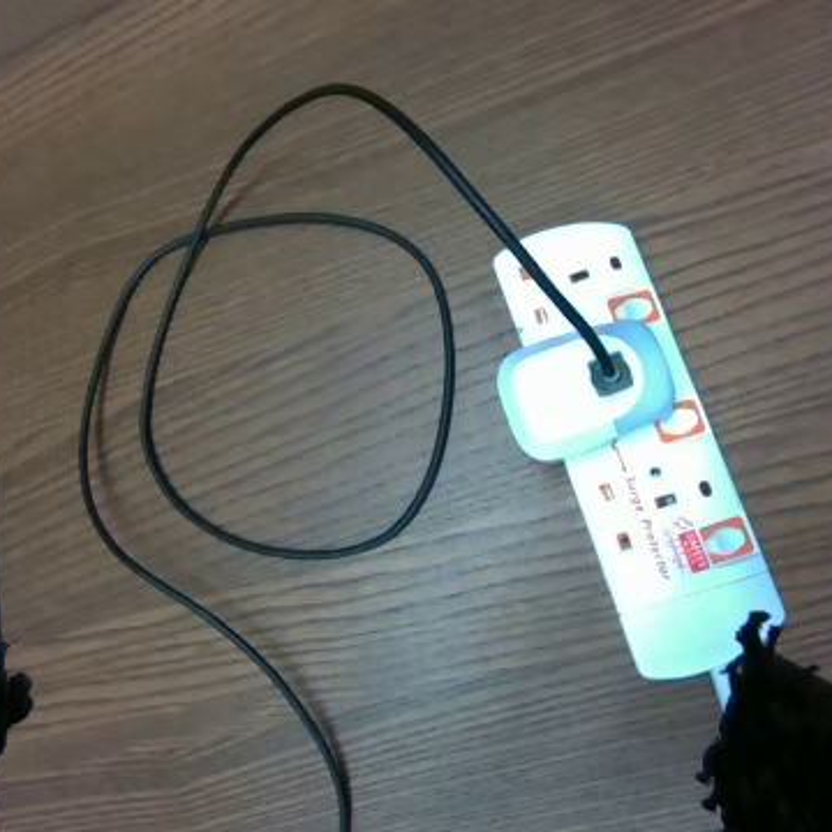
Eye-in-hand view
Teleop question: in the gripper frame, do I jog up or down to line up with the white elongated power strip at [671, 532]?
down

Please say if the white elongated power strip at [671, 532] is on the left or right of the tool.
right

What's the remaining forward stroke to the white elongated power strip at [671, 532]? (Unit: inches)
7.8

